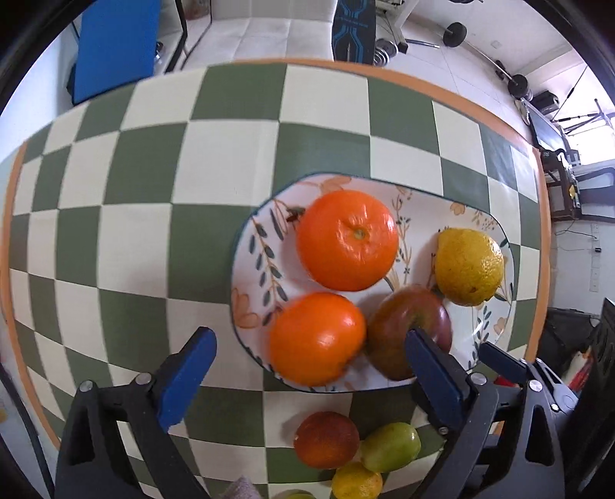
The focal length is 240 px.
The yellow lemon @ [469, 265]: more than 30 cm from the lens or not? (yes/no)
no
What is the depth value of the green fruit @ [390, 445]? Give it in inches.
6.2 in.
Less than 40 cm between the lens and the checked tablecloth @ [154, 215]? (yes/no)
yes
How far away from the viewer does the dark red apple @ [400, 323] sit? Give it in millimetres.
Looks like 141 mm.
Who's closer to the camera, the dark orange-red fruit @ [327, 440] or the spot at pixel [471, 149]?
the dark orange-red fruit @ [327, 440]
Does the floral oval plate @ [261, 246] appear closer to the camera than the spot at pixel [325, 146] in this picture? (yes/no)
yes
